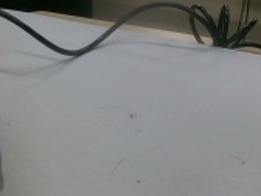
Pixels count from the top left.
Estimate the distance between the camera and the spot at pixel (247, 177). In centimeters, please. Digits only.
22.4
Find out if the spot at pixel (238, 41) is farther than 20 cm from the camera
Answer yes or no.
yes
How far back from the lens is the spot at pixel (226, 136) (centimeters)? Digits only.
26.8
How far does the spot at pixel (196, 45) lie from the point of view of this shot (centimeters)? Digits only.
47.4
